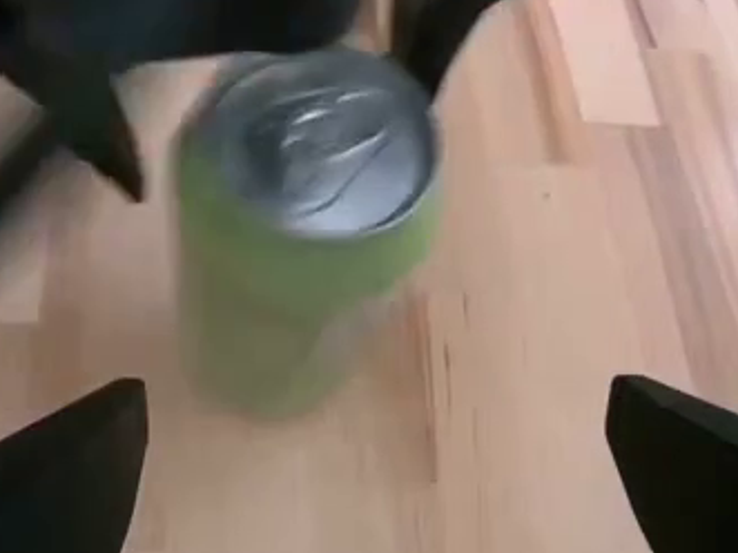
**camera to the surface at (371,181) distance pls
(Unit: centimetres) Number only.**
15.7

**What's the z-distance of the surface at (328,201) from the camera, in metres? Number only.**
0.153

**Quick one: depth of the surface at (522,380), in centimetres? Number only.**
27.9

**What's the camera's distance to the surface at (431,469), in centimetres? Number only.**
25.5

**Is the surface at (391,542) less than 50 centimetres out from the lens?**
yes

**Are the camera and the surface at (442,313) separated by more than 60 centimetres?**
no

